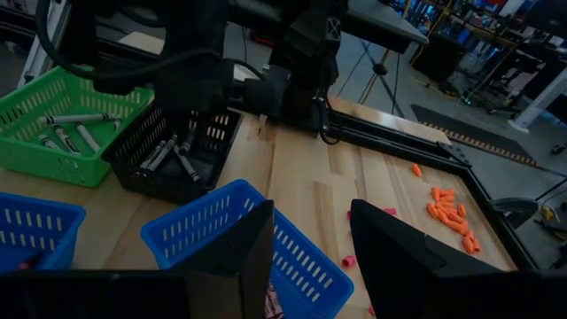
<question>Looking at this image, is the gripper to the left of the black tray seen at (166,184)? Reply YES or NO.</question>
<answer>NO.</answer>
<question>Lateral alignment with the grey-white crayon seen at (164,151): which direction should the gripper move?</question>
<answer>Left.</answer>
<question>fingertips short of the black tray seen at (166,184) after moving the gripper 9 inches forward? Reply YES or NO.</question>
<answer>NO.</answer>
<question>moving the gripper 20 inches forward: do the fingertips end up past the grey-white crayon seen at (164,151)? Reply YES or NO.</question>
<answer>YES.</answer>
